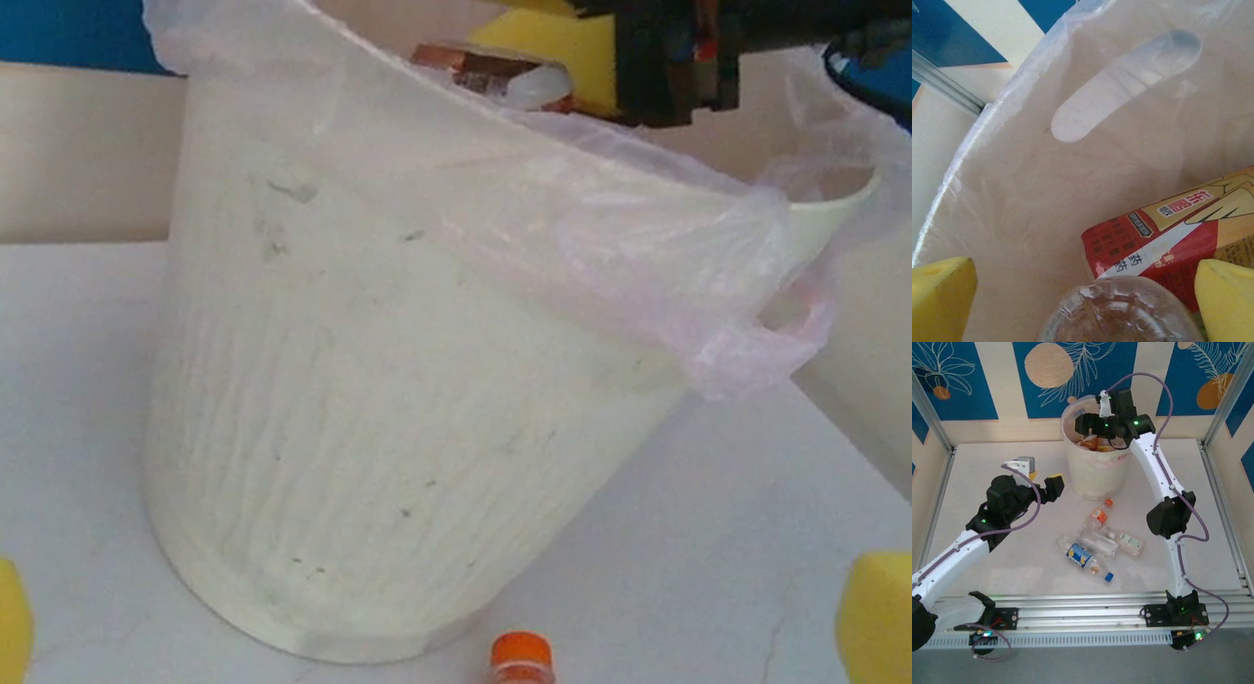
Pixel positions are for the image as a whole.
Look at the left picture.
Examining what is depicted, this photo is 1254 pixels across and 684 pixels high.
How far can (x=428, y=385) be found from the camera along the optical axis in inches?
10.18

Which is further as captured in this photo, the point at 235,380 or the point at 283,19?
the point at 235,380

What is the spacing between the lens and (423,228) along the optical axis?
0.723 ft

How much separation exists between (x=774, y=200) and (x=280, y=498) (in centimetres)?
20.8

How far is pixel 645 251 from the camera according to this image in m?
0.21

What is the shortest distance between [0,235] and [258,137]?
366 millimetres

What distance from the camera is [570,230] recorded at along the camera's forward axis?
210 millimetres

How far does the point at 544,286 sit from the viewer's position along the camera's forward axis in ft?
0.73

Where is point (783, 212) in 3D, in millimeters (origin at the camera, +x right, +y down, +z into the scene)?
(89, -35, 223)

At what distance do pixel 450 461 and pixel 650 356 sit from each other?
3.12 inches

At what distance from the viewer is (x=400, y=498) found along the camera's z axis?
0.30 meters

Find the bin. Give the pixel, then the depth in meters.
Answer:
(380, 420), 0.274 meters

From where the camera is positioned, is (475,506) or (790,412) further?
(790,412)

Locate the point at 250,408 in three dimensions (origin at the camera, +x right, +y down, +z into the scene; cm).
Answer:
(-7.6, 2.5, 30.0)

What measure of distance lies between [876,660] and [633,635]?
41.3 centimetres

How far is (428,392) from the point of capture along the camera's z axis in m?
0.26

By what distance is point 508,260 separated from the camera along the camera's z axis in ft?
0.72

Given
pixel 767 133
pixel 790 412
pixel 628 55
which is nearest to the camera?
pixel 628 55
